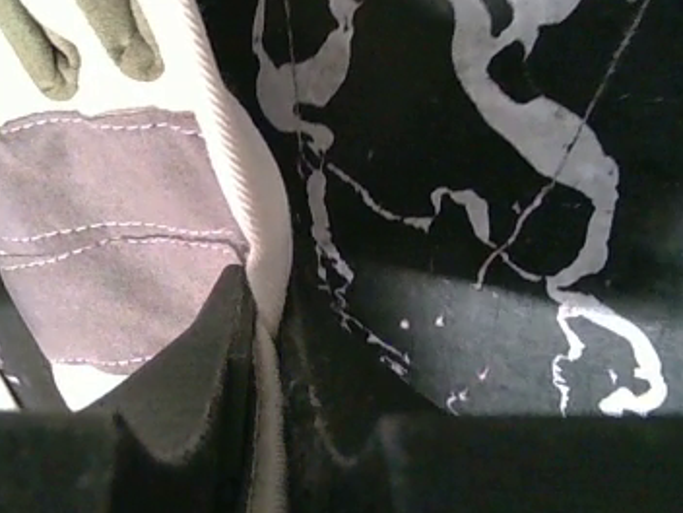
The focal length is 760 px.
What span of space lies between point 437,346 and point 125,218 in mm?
74

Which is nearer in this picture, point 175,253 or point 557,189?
point 557,189

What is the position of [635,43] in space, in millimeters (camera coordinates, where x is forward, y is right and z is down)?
(108, 41, -30)

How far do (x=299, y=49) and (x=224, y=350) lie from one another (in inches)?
2.36

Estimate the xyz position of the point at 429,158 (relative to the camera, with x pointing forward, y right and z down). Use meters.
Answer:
(0.134, 0.015, -0.017)

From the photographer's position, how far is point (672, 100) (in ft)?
0.362

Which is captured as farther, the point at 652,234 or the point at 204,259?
the point at 204,259

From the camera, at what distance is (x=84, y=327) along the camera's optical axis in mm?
201

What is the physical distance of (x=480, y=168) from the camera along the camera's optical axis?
131 mm

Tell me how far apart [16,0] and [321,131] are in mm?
67

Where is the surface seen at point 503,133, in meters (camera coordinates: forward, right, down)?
(0.125, 0.026, -0.020)

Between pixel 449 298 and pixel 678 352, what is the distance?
1.59 inches

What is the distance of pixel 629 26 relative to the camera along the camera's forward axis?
107 millimetres

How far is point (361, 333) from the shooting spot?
0.550ft

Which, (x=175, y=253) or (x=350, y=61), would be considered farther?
(x=175, y=253)

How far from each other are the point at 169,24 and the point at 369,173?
0.047 m

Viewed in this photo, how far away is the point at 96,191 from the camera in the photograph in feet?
0.553

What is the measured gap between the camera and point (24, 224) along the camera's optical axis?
188 millimetres

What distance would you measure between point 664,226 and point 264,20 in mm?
74

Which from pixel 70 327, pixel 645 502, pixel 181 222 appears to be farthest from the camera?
pixel 70 327

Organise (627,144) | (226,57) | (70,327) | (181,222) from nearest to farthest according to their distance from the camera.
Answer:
(627,144) → (226,57) → (181,222) → (70,327)

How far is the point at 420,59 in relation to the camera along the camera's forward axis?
123mm

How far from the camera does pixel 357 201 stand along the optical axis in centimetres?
14.7
